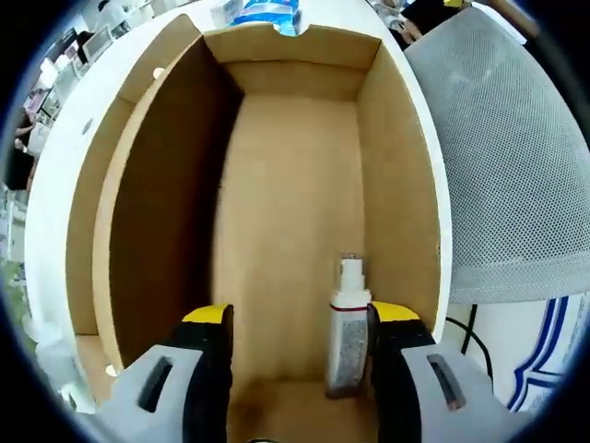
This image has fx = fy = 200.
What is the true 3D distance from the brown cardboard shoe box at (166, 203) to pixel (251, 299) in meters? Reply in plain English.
Somewhere around 0.097 meters.
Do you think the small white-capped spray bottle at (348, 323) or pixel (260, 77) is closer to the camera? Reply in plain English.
The small white-capped spray bottle at (348, 323), by the look of it.
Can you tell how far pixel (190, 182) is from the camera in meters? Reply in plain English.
I'd say 0.134 meters.
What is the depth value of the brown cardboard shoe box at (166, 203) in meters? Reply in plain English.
0.107 meters or so.
